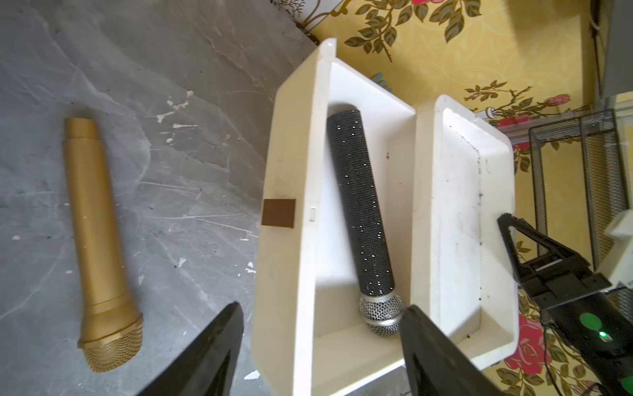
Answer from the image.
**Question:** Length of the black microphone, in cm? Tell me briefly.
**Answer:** 22.4 centimetres or so.

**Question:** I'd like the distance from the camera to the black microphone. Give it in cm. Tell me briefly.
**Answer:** Looks like 23.2 centimetres.

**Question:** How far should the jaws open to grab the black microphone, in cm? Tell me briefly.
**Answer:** It's about 3.8 centimetres across.

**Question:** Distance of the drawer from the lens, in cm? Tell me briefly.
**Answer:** About 17.1 centimetres.

